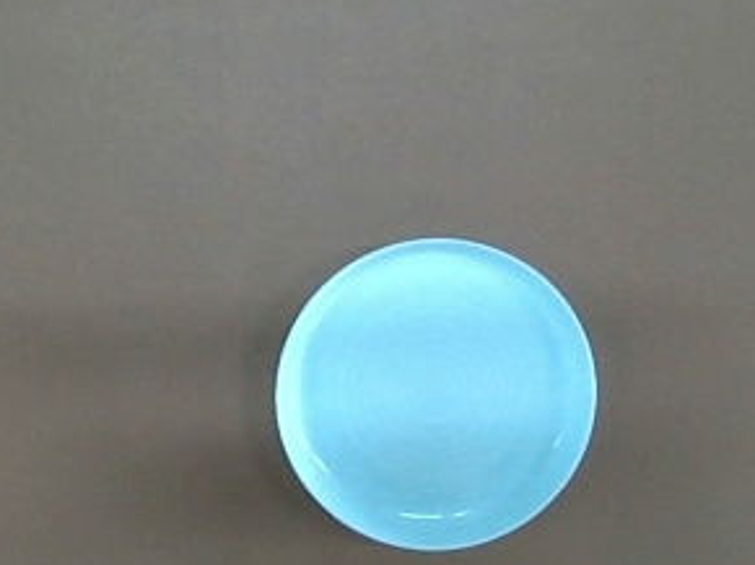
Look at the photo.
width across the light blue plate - 7 in.
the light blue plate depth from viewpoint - 23 in.
